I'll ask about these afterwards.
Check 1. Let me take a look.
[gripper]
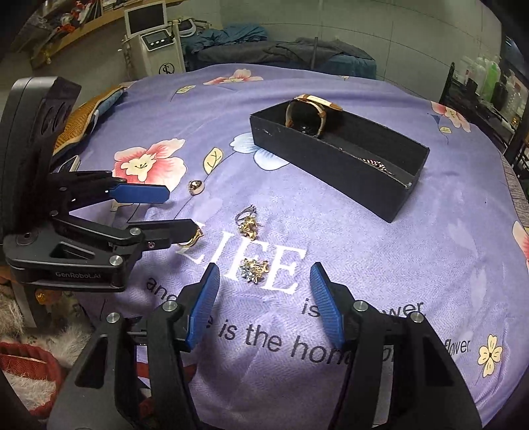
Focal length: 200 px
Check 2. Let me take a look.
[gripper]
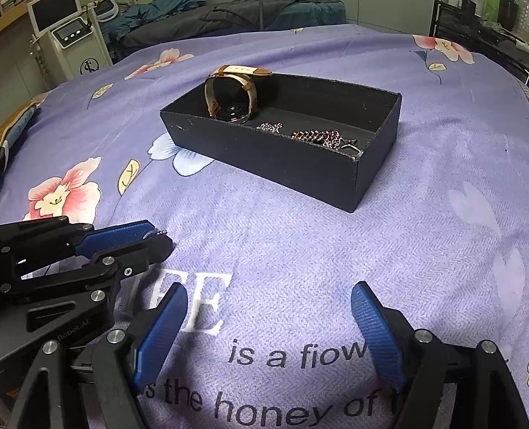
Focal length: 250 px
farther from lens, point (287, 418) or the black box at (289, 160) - The black box at (289, 160).
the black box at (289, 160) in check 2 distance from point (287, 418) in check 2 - 14 centimeters.
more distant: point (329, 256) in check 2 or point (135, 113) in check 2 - Point (135, 113) in check 2.
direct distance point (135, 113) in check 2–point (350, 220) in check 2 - 33 centimeters.
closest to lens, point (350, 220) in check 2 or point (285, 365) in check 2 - Point (285, 365) in check 2.
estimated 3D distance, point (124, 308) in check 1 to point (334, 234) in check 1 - 18 centimeters.
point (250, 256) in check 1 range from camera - 15 centimeters.
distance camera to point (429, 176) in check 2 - 15 centimeters.
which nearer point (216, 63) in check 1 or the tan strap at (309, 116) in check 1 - The tan strap at (309, 116) in check 1.
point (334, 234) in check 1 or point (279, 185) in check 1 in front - Point (334, 234) in check 1.
